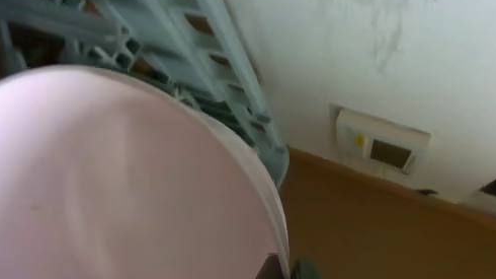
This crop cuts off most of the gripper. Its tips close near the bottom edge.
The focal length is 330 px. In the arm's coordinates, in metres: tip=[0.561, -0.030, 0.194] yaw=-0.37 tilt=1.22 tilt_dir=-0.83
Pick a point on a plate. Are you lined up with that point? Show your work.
Plate: at (97, 194)
Where the gripper would land if it went straight down: (47, 173)
Gap right in the picture ≈ 0.007 m
Gap up in the picture ≈ -0.017 m
Picture right, in the arm's axes = (cos(yaw), sin(yaw)) = (cos(-0.37), sin(-0.37)) = (0.932, -0.362)
Picture up, in the arm's axes = (-sin(yaw), cos(yaw)) = (0.362, 0.932)
Move = gap right × picture right + gap up × picture up = 0.007 × (0.932, -0.362) + (-0.017) × (0.362, 0.932) = (0.000, -0.018) m
Goal = tip + move = (0.561, -0.030) + (0.000, -0.018) = (0.561, -0.048) m
Distance to move = √(0.000² + (-0.018)²) = 0.018 m
Lined up (within 0.02 m)? 0.018 < 0.02, so yes
